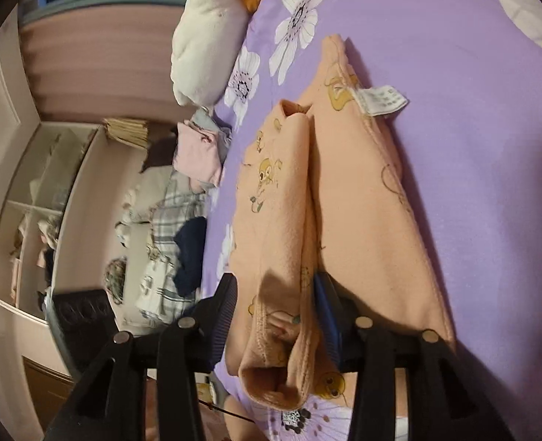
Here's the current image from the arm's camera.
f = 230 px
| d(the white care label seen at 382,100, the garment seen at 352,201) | 0.060 meters |
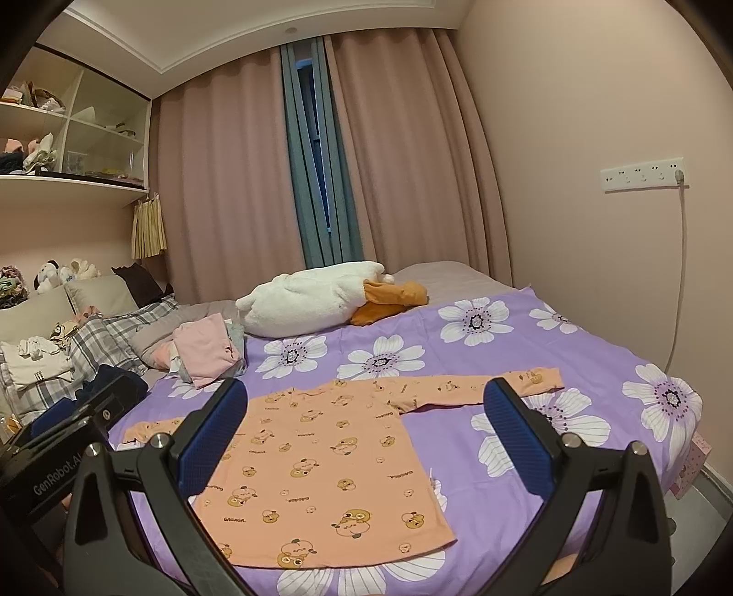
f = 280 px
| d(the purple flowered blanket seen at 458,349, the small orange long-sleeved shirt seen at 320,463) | 0.481 meters |
